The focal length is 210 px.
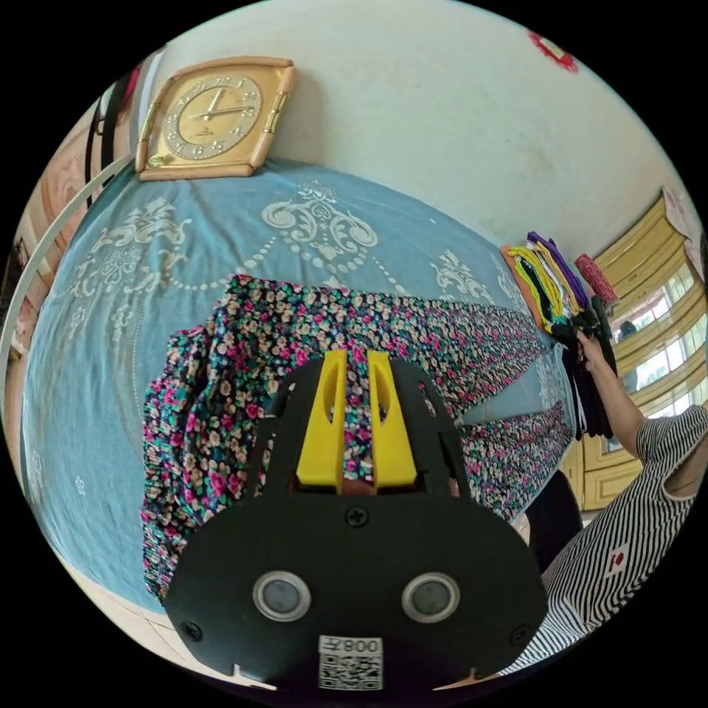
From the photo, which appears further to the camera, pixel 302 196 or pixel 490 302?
pixel 490 302

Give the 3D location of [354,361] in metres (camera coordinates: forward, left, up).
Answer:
(0.325, 0.005, -0.003)

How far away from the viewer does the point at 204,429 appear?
0.174m

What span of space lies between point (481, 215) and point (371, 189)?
24.91 inches

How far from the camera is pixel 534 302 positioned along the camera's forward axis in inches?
30.47

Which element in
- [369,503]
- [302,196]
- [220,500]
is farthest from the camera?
[302,196]

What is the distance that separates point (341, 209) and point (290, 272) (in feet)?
0.970

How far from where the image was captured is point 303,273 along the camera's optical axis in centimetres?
35.7

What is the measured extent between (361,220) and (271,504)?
61.1 cm

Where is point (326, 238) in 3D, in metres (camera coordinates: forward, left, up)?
(0.415, 0.069, 0.269)

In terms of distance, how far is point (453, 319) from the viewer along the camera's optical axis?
45.5 centimetres

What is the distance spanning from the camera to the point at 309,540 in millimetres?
41

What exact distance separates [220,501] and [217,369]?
0.460 ft

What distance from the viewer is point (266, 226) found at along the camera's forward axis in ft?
1.200

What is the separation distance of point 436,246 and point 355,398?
0.579 meters

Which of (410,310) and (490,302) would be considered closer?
(410,310)

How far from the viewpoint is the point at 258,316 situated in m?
0.266

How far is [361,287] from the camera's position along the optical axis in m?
0.399

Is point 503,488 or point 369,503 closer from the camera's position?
point 369,503

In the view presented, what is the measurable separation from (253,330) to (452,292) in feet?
1.684

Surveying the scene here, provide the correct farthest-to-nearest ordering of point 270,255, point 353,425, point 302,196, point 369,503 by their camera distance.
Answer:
1. point 302,196
2. point 270,255
3. point 353,425
4. point 369,503

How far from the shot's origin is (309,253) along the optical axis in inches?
14.98

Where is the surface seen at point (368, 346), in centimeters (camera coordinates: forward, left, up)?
(34.4, -1.8, 2.2)
